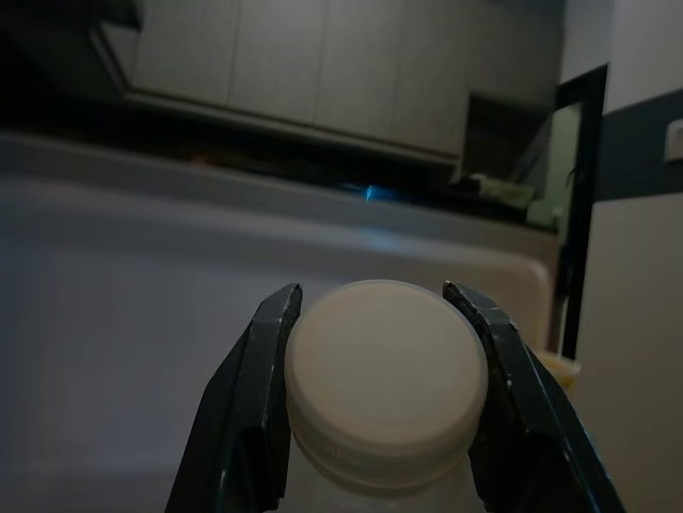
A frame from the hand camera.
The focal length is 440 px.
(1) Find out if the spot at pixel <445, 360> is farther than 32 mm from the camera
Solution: yes
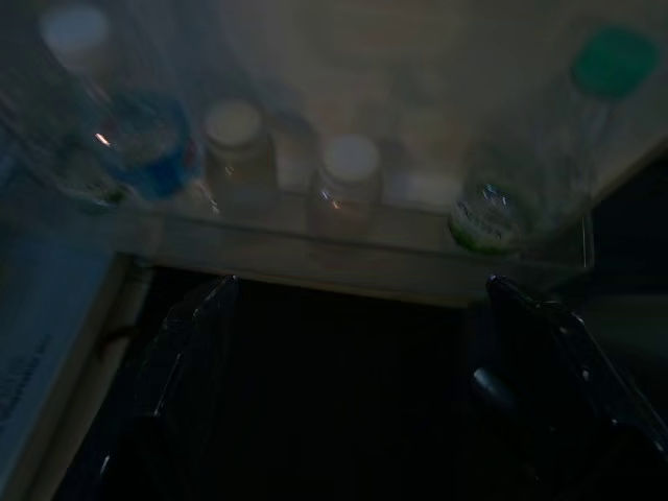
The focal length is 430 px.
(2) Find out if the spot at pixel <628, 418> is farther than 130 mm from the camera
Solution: no
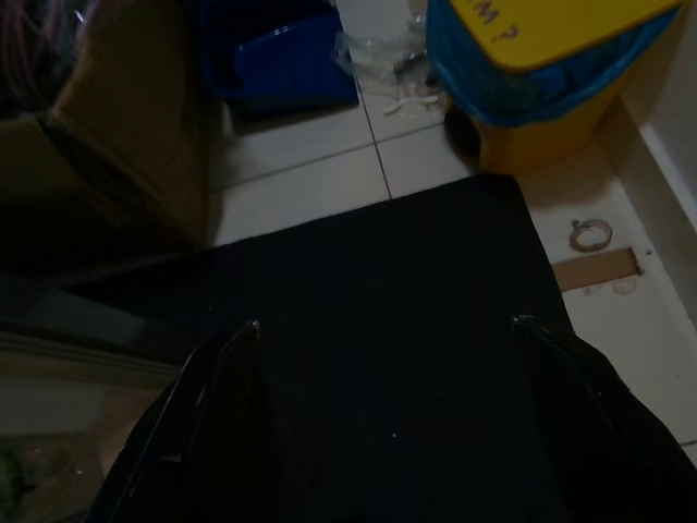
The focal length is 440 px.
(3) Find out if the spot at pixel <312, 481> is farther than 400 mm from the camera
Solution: yes
